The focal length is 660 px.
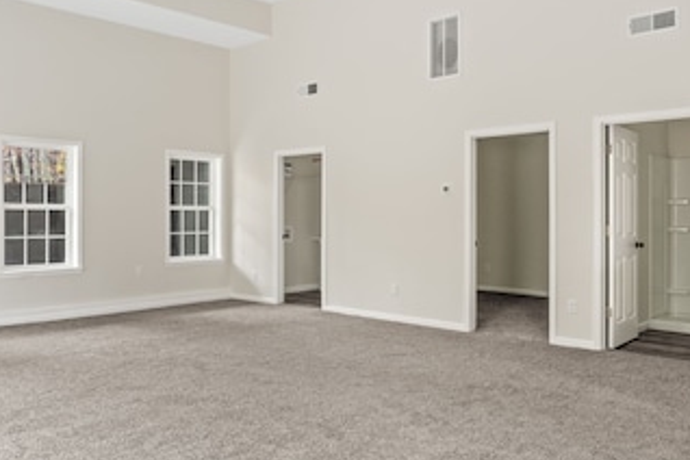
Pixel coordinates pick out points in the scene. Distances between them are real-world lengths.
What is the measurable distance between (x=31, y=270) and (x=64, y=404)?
3518 mm

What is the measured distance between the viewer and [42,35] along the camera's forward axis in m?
7.08

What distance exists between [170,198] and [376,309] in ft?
10.1

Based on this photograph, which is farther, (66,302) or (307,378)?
(66,302)

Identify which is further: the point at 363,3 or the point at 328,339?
the point at 363,3

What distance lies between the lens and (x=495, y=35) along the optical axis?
21.1ft

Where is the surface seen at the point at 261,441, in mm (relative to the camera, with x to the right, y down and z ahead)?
(-446, 1110, 3435)

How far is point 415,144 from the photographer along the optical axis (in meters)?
7.04

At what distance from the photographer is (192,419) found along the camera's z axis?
3.77 meters

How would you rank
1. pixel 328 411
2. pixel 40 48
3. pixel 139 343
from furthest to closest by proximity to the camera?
pixel 40 48 → pixel 139 343 → pixel 328 411

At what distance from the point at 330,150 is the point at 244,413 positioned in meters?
4.44

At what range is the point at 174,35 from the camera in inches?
327

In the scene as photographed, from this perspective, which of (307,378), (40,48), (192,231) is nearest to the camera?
(307,378)

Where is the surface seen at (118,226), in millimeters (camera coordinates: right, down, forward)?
(-2755, -38, 7779)

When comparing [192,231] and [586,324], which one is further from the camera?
[192,231]

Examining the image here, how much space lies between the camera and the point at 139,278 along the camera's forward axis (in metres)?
8.02

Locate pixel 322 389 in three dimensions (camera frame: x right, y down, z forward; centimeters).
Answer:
(-17, 108, 447)

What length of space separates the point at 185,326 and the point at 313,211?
11.6 ft

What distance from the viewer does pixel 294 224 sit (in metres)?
9.63

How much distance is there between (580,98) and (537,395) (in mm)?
2815

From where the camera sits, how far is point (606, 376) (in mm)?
4926

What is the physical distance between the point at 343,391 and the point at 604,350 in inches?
104

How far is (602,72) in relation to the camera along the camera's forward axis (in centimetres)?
580
